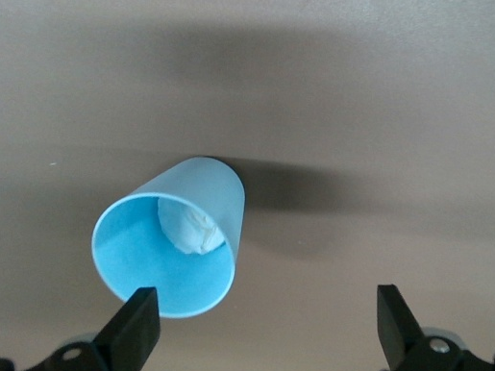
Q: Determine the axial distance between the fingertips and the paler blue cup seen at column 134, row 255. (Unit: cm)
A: Roughly 6.1 cm.
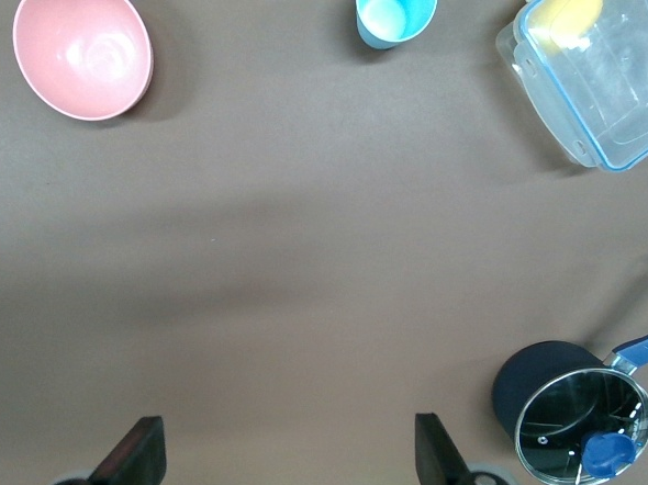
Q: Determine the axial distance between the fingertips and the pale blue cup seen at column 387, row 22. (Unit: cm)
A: Roughly 33.3 cm.
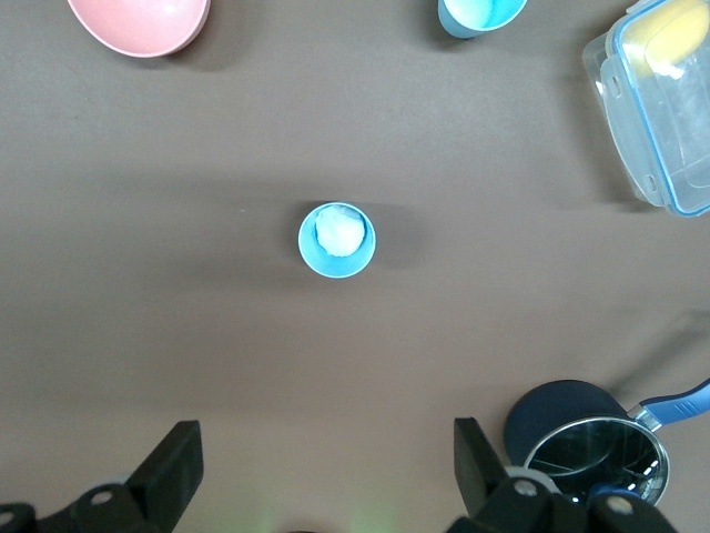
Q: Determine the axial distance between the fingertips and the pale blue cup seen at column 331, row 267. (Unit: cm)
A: Roughly 32.4 cm.
